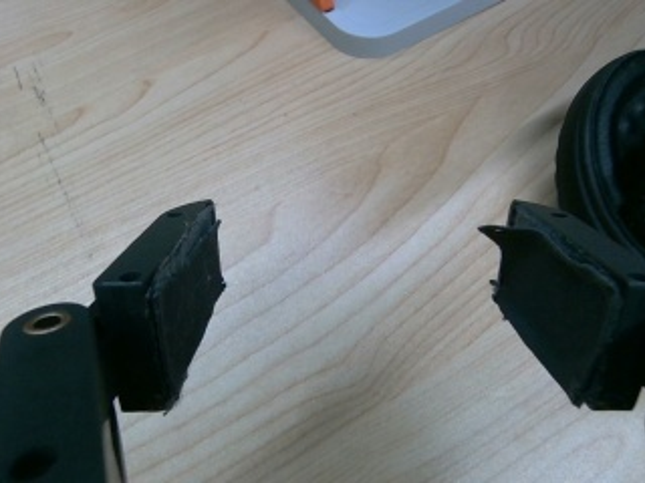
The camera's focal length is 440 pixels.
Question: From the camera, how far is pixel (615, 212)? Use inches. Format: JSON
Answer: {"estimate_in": 5.5}

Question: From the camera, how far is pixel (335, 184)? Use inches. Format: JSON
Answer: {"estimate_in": 7.1}

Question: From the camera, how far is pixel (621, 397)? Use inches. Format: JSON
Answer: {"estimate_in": 3.0}

